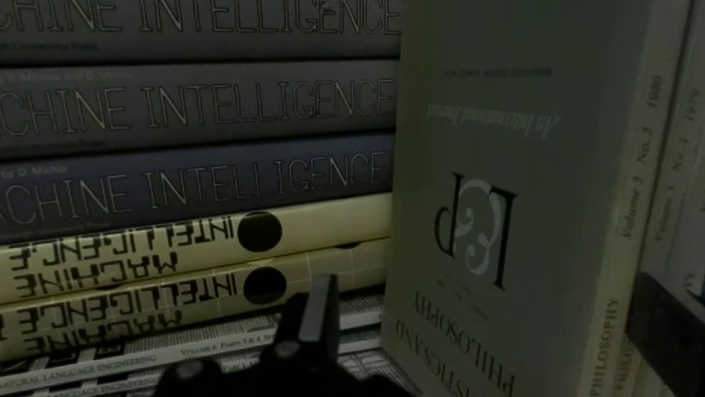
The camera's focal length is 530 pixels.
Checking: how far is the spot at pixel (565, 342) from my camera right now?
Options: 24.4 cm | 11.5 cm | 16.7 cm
16.7 cm
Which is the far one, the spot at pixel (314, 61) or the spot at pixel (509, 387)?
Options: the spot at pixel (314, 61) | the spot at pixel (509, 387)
the spot at pixel (314, 61)
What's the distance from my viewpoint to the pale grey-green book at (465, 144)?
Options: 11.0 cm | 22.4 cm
22.4 cm
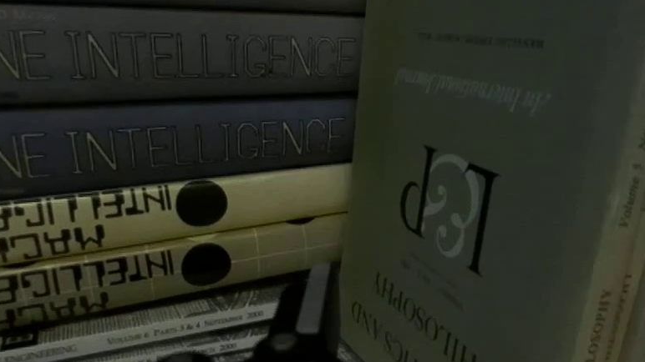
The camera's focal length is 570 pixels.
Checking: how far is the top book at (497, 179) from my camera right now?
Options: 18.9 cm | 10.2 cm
18.9 cm
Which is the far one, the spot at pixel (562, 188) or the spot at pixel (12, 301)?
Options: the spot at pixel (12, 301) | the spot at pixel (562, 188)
the spot at pixel (12, 301)
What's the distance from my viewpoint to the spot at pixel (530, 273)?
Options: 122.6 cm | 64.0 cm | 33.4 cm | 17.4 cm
17.4 cm
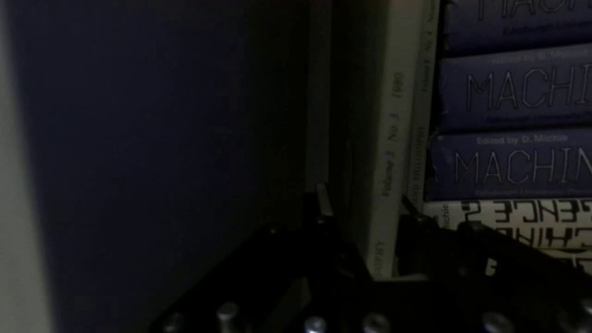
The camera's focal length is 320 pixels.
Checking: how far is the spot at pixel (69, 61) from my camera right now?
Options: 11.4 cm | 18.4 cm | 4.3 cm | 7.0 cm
7.0 cm
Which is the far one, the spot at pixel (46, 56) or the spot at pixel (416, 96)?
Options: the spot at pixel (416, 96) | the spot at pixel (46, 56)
the spot at pixel (416, 96)
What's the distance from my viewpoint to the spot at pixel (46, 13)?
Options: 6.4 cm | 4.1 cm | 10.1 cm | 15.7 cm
6.4 cm
